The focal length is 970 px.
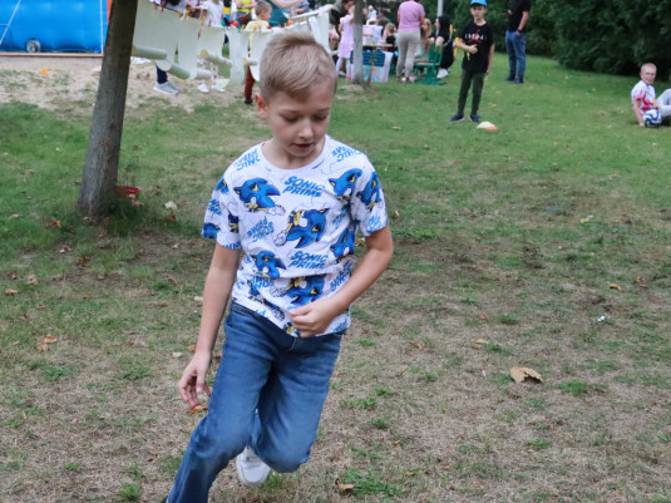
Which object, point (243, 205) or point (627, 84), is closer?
point (243, 205)

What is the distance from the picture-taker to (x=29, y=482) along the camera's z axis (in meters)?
4.17

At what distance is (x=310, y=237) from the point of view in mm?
3288

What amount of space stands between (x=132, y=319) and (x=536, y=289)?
307 centimetres

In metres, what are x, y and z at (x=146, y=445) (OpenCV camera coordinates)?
(-0.92, 0.94, 4.61)

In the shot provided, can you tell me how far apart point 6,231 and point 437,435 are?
474 centimetres

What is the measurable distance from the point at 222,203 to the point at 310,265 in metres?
0.37

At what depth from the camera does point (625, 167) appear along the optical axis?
39.9 ft

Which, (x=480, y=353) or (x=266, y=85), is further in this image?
(x=480, y=353)

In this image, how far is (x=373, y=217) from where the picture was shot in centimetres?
337

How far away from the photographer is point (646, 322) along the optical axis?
6817mm

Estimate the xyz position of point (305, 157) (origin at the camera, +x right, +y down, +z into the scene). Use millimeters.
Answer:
(-104, -315, 3301)

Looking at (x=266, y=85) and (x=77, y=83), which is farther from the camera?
(x=77, y=83)

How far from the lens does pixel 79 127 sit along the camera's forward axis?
1326cm

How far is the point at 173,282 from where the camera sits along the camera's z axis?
7237 millimetres

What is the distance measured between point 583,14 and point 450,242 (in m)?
18.6

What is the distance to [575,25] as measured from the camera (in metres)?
25.9

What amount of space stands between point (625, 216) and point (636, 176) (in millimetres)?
2015

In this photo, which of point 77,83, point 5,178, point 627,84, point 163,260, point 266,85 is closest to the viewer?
point 266,85

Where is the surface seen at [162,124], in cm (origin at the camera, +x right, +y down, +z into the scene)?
(-247, -181, 1382)

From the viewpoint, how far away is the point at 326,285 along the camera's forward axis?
335 cm

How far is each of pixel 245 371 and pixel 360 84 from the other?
1695 cm

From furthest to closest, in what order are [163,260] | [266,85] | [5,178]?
[5,178]
[163,260]
[266,85]
